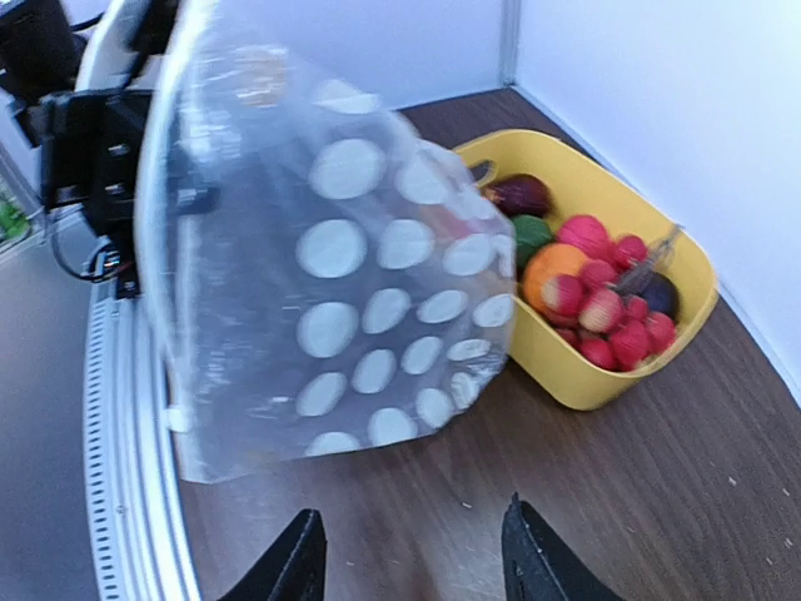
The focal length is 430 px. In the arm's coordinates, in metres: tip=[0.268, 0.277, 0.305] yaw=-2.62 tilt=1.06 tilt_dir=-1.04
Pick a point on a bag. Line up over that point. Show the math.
Bag: pixel (323, 253)
Spot straight below the gripper: (424, 559)
Offset right in the image: about -0.039 m
Offset up in the image: about 0.118 m
Image right, in the arm's axes = (cos(yaw), sin(yaw)) = (cos(-2.62), sin(-2.62)) = (-0.867, -0.498)
Image up, in the arm's axes = (-sin(yaw), cos(yaw)) = (0.498, -0.867)
Move = offset right * image right + offset up * image up = -0.039 * (-0.867, -0.498) + 0.118 * (0.498, -0.867) = (0.093, -0.083) m
Target = tip + move = (0.268, 0.277) + (0.093, -0.083) = (0.361, 0.194) m
Distance to move = sqrt(0.093^2 + (-0.083)^2) = 0.125 m
Lined up before the move (within 0.02 m)? 0.125 >= 0.02, so no
